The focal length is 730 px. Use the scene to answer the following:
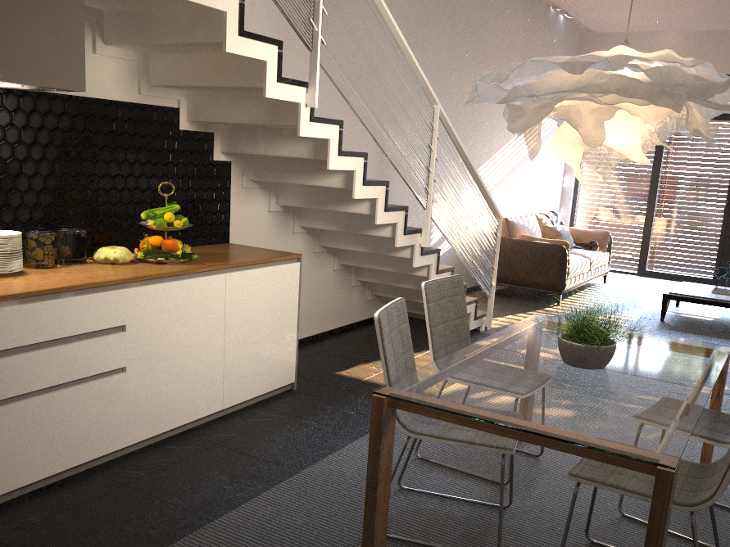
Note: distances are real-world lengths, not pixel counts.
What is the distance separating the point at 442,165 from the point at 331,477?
2692 millimetres

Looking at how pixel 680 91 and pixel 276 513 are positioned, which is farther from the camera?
pixel 276 513

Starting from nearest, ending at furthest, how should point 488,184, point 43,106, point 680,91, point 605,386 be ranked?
point 680,91 < point 605,386 < point 43,106 < point 488,184

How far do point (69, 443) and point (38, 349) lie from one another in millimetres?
474

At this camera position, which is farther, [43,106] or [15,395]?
[43,106]

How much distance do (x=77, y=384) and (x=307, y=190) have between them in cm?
228

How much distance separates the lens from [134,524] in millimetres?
2886

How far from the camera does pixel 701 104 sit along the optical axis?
2.54 meters

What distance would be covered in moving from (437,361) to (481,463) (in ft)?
3.30

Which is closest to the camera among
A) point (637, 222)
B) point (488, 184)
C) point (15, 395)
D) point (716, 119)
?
point (15, 395)

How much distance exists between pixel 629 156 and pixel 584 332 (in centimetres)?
73

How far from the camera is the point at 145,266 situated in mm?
3724

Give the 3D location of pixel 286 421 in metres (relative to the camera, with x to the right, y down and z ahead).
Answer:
(-0.45, 0.85, 4.11)

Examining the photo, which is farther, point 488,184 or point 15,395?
point 488,184

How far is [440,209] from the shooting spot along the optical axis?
5385 millimetres

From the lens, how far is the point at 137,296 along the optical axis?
3439 mm

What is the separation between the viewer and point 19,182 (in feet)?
11.5

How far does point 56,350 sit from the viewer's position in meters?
3.09

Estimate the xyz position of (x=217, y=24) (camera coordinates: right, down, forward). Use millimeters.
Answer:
(-678, -1142, 3413)

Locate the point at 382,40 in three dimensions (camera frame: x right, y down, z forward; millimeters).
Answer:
(102, -1374, 4370)

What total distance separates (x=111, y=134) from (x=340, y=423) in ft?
6.62

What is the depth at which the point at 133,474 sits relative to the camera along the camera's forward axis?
333 centimetres

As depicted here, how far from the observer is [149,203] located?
421 cm
